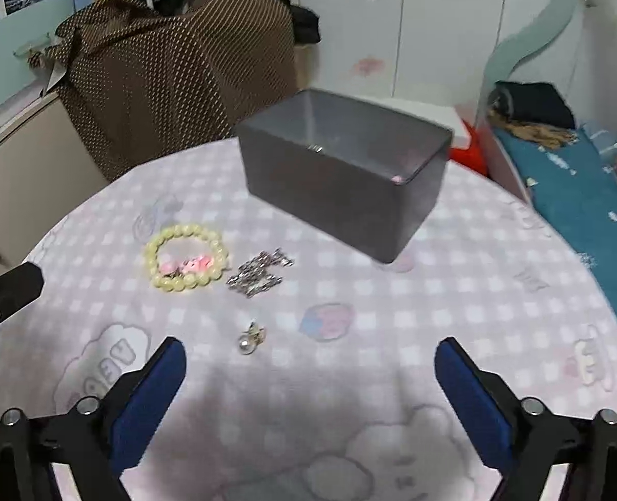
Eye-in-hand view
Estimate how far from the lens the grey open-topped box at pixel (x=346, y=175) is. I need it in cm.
18.5 centimeters
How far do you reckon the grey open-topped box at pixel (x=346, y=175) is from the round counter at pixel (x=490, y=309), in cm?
12.9 centimeters
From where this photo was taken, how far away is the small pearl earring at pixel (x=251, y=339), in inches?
7.1 inches
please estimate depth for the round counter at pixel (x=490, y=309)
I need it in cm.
18.3 centimeters
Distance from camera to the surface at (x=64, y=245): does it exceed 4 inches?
Yes
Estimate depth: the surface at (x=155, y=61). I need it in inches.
20.2 inches
